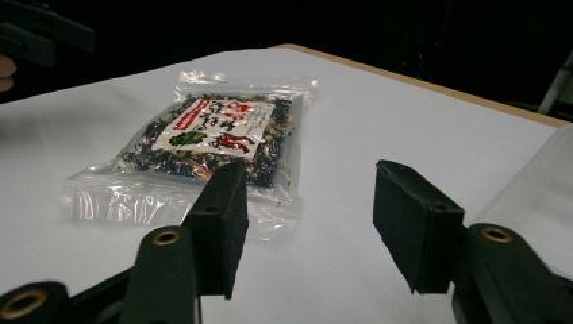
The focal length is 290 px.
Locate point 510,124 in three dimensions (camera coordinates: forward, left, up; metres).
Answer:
(0.336, -0.258, 0.043)

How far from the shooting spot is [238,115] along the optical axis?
1.097ft

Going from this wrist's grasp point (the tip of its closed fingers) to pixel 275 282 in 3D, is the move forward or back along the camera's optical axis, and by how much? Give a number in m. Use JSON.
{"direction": "forward", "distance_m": 0.072}

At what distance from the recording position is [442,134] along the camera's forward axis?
0.32 metres

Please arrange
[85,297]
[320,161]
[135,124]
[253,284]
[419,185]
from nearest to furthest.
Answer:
[85,297] → [419,185] → [253,284] → [320,161] → [135,124]

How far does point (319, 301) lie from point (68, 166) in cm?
27.0

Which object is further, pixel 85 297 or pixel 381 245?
pixel 381 245

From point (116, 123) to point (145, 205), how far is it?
17.3 centimetres

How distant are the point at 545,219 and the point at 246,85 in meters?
0.35

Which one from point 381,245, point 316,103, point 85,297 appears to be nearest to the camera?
point 85,297

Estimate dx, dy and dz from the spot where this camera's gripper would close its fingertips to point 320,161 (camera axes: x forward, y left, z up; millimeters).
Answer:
(175, -25, 7)

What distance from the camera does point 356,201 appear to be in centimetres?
24.2

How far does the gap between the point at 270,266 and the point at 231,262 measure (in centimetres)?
12.4

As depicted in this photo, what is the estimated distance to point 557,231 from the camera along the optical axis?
0.690 ft

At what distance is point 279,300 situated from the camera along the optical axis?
0.17 metres

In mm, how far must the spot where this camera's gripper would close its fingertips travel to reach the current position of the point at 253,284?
105

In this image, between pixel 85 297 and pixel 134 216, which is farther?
pixel 134 216

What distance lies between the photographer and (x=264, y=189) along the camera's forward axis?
0.24 meters

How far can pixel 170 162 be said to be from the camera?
0.26m

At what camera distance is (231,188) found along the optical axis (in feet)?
0.27

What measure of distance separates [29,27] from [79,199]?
20.3cm

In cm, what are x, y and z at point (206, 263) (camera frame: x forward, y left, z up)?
(7.3, 2.0, -2.5)

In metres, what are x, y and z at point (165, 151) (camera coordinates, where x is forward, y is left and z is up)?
(0.274, 0.112, 0.009)

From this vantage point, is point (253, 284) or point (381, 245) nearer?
point (253, 284)

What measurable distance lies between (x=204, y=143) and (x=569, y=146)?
36.1cm

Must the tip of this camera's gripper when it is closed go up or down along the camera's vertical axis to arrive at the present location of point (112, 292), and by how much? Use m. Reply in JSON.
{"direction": "down", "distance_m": 0.022}

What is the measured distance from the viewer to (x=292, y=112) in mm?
350
